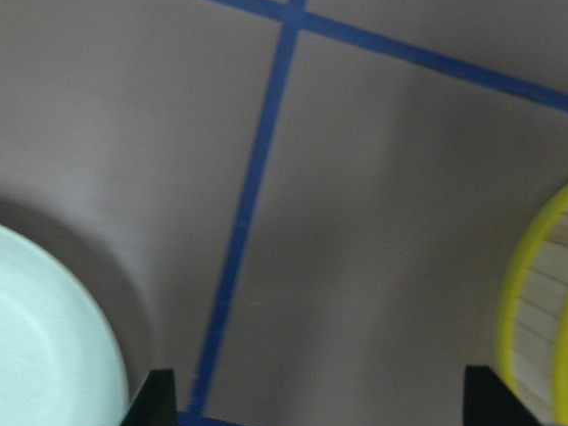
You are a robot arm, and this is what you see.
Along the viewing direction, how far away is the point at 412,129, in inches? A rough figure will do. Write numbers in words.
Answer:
eleven inches
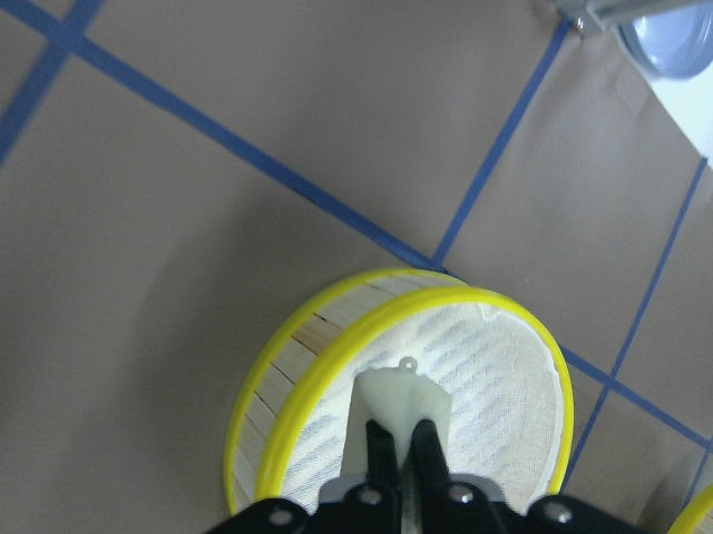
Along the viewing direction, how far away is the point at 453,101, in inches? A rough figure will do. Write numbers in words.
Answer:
thirteen inches
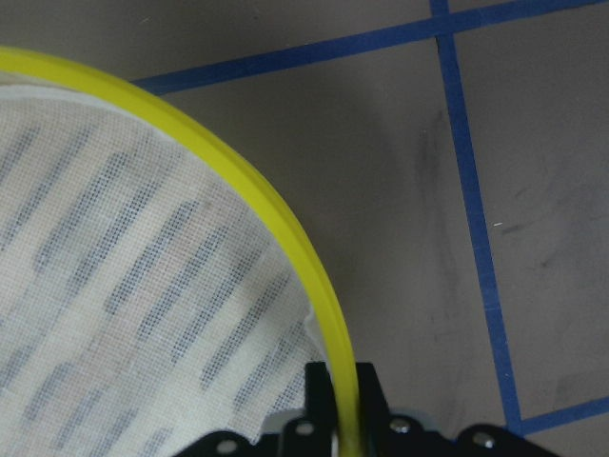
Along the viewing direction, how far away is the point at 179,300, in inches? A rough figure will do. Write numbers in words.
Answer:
six inches
